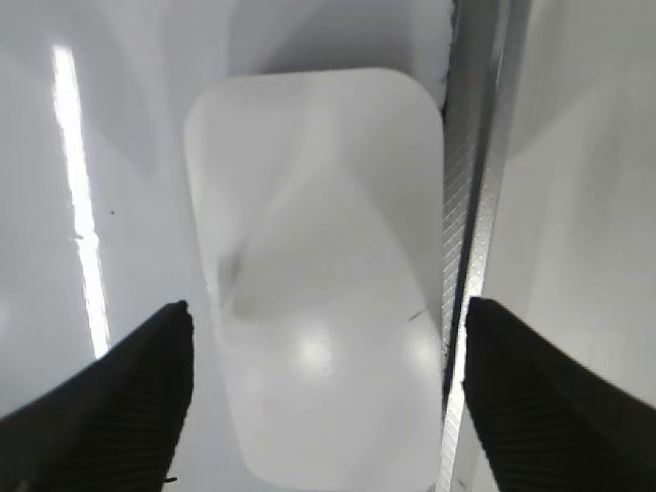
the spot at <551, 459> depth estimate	78 mm.
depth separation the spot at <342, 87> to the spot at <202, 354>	68 mm.
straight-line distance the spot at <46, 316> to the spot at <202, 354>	56 mm.
